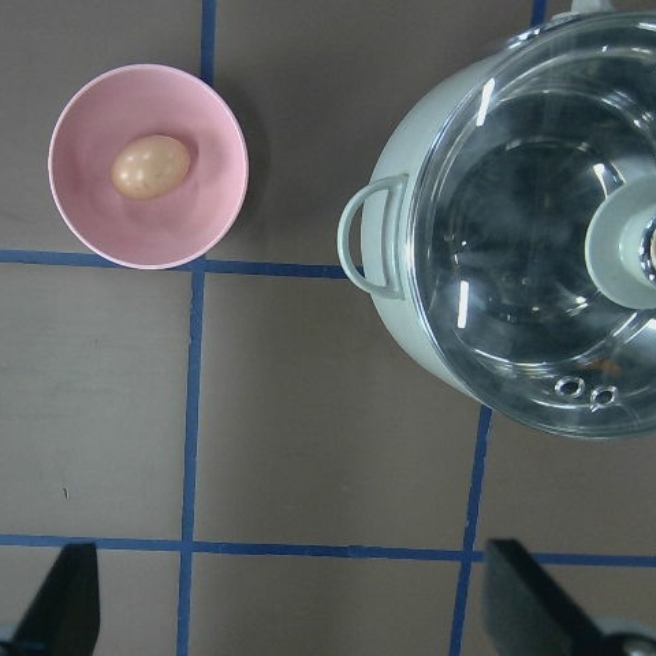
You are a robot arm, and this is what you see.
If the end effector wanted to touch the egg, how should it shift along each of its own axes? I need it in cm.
7.2 to the left; 14.3 up; 29.9 forward

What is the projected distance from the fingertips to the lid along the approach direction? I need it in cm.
28.3

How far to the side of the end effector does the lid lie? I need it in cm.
18.2 to the right

